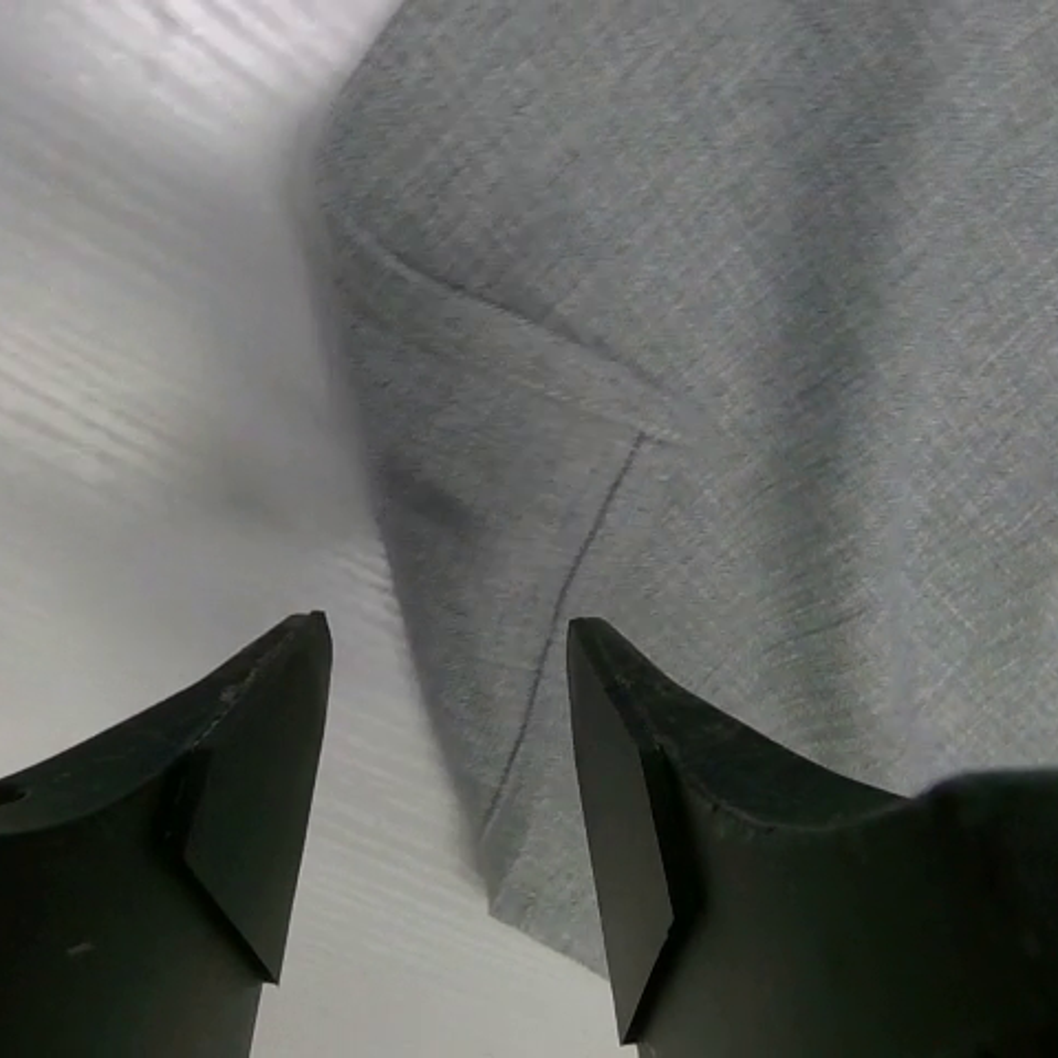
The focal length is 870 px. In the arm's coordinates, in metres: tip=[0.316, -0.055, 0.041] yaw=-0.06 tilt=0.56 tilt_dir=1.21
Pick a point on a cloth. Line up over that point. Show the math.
Cloth: at (761, 331)
Going straight down, the gripper lands at: (424, 570)
Offset right in the picture ~ 0.068 m
Offset up in the picture ~ 0.047 m
Picture right, in the arm's axes = (cos(yaw), sin(yaw)) = (cos(-0.06), sin(-0.06)) = (0.998, -0.060)
Picture up, in the arm's axes = (-sin(yaw), cos(yaw)) = (0.060, 0.998)
Move = offset right * picture right + offset up * picture up = 0.068 * (0.998, -0.060) + 0.047 * (0.060, 0.998) = (0.071, 0.043) m
Goal = tip + move = (0.316, -0.055) + (0.071, 0.043) = (0.387, -0.012) m
Length of the move = sqrt(0.071**2 + 0.043**2) = 0.083 m
Lined up to begin with (within 0.02 m)? 0.083 >= 0.02, so no
